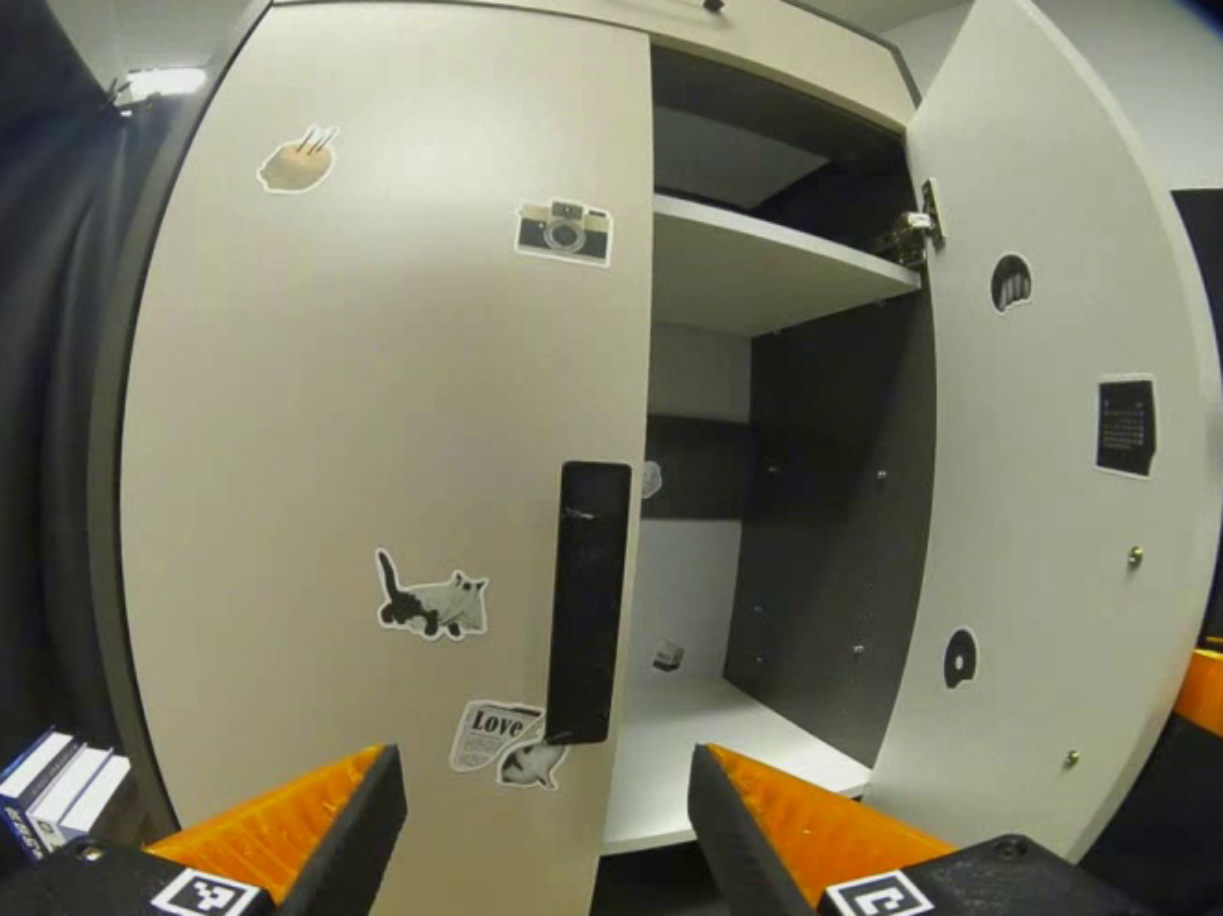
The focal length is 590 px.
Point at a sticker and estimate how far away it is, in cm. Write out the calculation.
Pixel: (433, 608)
Opposite edges: (382, 589), (486, 615)
Size in pixels = sqrt((486 - 382)**2 + (615 - 589)**2) = 107 px
Actual size ~ 5.0 cm
Distance = focal length * actual size / size in pixels = 590 * 5.0 / 107 = 27.6 cm
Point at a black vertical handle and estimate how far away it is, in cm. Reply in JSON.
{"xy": [597, 482], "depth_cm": 23.7}
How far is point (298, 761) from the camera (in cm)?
25.2
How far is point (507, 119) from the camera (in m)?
0.25
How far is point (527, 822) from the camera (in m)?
0.29
